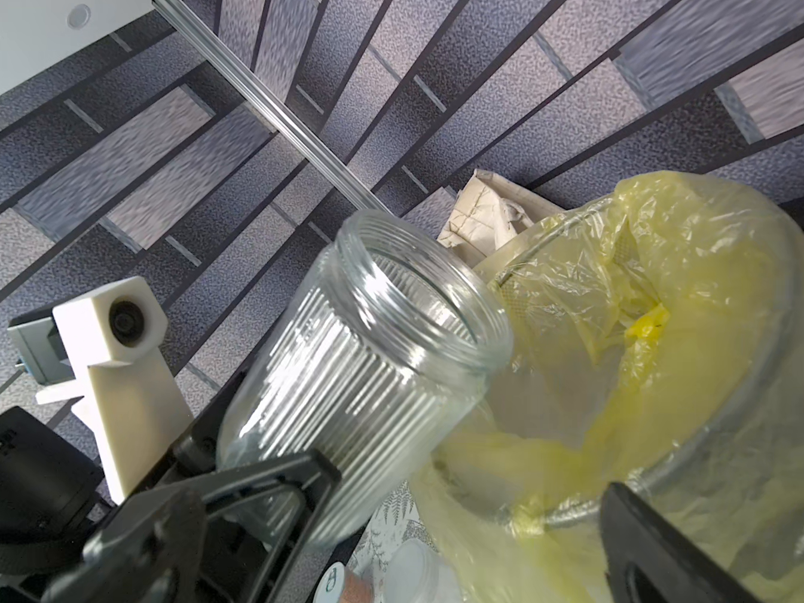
- finger alignment to the jar @ (384, 351): 5 mm left; 9 mm up
- the yellow bag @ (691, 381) camera distance: 169 mm
- the jar @ (384, 351) approach-axis distance ahead of gripper: 46 mm
